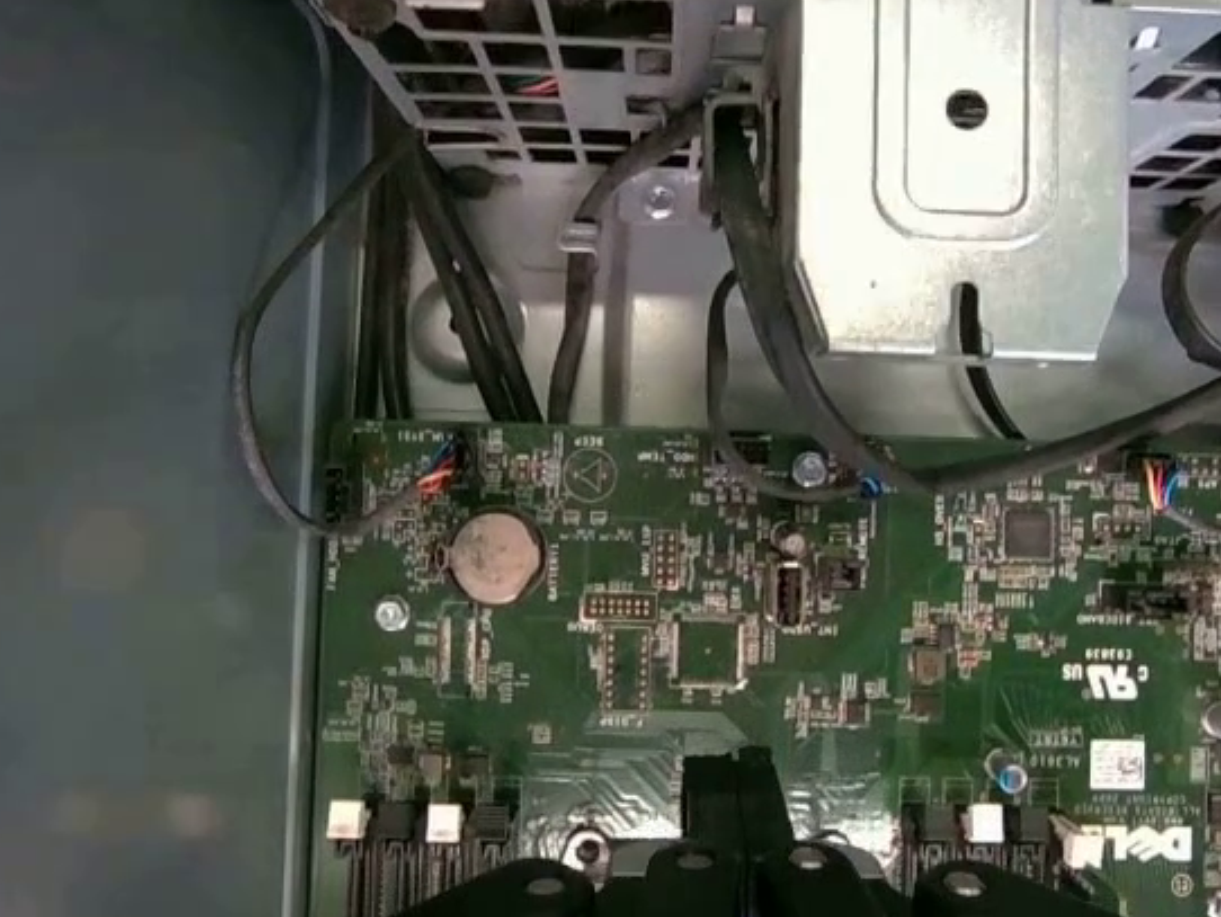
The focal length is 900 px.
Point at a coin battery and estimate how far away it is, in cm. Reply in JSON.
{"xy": [498, 546], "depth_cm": 19.9}
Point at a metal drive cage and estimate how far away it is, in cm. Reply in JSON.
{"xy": [956, 125], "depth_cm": 12.8}
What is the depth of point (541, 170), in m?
0.22
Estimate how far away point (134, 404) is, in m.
0.13
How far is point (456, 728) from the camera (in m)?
0.20
